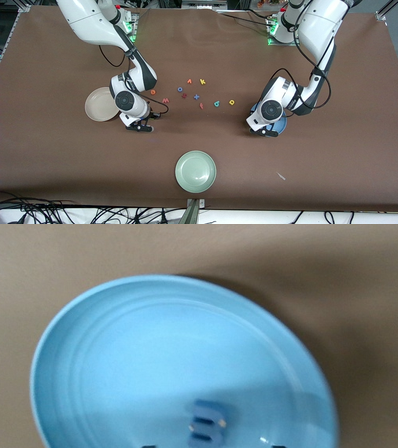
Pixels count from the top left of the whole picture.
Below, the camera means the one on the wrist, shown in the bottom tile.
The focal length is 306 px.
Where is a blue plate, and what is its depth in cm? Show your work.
Pixel: (121, 351)
Endpoints: (30, 403), (333, 403)
Size in pixels = 333 - 30 = 303 px
Actual size ≈ 19.3 cm
Depth = focal length × actual size / size in pixels = 306 × 19.3 / 303 = 19.5 cm
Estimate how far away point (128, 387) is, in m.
0.208
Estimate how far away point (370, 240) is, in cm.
16.0
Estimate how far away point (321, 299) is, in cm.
17.5
